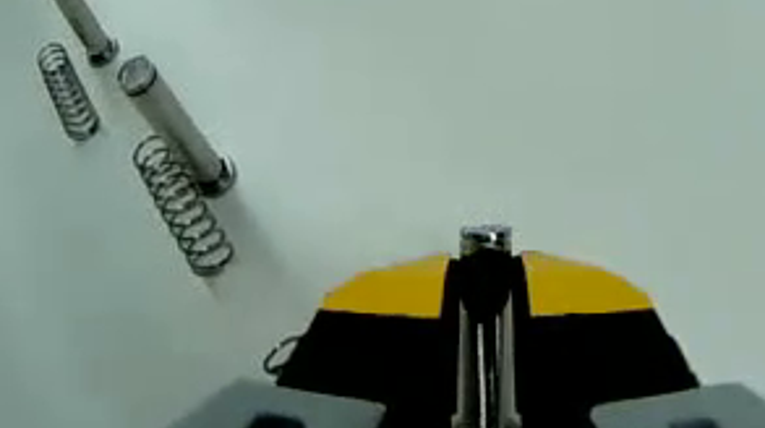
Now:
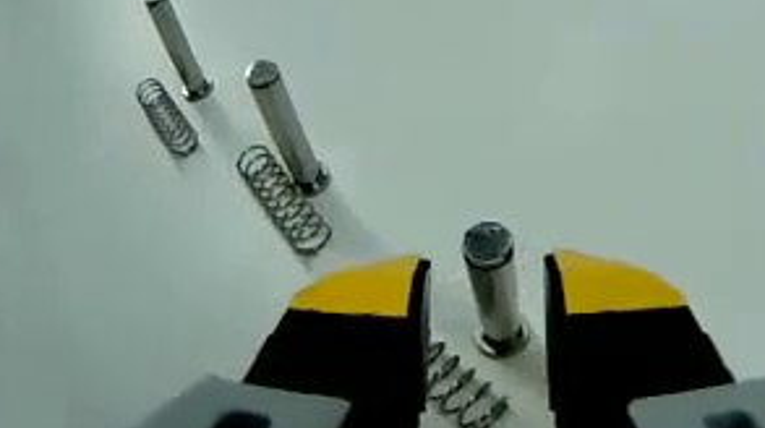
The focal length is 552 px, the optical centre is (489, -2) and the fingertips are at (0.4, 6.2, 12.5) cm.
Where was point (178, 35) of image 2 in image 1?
out of view
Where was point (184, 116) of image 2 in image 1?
[84, 89]
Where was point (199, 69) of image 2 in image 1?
[101, 30]
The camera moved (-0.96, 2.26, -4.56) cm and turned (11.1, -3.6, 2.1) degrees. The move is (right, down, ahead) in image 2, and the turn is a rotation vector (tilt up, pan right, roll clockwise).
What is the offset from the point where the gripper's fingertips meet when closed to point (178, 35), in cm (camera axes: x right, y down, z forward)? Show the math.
In image 1: out of view, so can't triangulate
Depth ≈ 22.6 cm
Right of the camera ≈ -14.4 cm
Down from the camera ≈ 1.7 cm
From the fingertips = (right, down, depth) - fingertips = (-14.4, 1.7, 22.6) - (0.4, 6.2, 12.5) = (-14.8, -4.5, 10.1) cm
Is that point where the fingertips would close? no
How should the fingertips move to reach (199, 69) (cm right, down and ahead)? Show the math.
In image 1: (101, 30)
Lens distortion: noticeable, but triangulation still works here
Without the rotation = (101, 30) rotated by (-11.1, 3.6, -2.1) degrees = (143, 150)
Parallax in y = 150 - 69 = 81 px
Pixels from centre = 150 - (-2) = 152 px
Depth = (focal length · move down - pixels from centre · move ahead) / parallax = (552 · 2.26 - 152 · (-4.56)) / 81 = (1247.52 - (-693.12)) / 81 = 1940.64 / 81 = 24.0 cm
Right of the camera ≈ -14.1 cm
Down from the camera ≈ 3.4 cm
From the fingertips = (right, down, depth) - fingertips = (-14.1, 3.4, 24.0) - (0.4, 6.2, 12.5) = (-14.5, -2.8, 11.5) cm
Is that point where the fingertips would close? no
